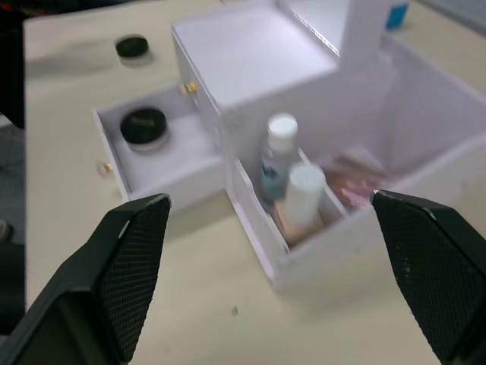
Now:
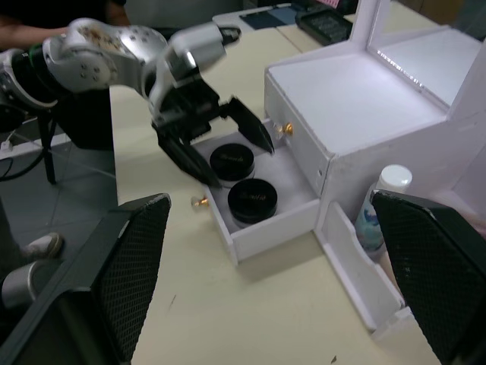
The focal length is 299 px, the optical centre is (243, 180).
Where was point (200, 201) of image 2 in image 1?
[106, 166]
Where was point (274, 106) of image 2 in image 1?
[181, 65]
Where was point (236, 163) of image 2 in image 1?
[147, 125]
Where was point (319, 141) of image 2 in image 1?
[210, 95]
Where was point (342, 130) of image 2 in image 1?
[234, 83]
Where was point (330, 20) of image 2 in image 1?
out of view
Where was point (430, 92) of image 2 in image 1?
[328, 44]
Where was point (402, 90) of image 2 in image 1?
[304, 44]
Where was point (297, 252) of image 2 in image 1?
[209, 213]
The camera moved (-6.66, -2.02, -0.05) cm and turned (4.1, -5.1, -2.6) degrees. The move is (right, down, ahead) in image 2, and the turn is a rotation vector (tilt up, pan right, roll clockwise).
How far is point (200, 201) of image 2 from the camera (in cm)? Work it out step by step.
In image 1: (106, 166)
Lens distortion: small
Without the rotation = (106, 166) rotated by (-4.1, 5.1, 2.6) degrees = (137, 182)
Disparity in x = 137 − 200 = -63 px
Pixels from centre = 137 − 243 = -106 px
Depth = (focal length × move right − pixels from centre × move ahead) ÷ disparity = (299 × (-6.66) − (-106) × (-0.05)) ÷ (-63) = (-1991.34 − 5.3) ÷ (-63) = -1996.64 ÷ (-63) = 31.7 cm
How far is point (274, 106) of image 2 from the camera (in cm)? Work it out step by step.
In image 1: (181, 65)
Lens distortion: small
Without the rotation = (181, 65) rotated by (-4.1, 5.1, 2.6) degrees = (214, 88)
Disparity in x = 214 − 274 = -60 px
Pixels from centre = 214 − 243 = -29 px
Depth = (focal length × move right − pixels from centre × move ahead) ÷ disparity = (299 × (-6.66) − (-29) × (-0.05)) ÷ (-60) = (-1991.34 − 1.45) ÷ (-60) = -1992.79 ÷ (-60) = 33.2 cm
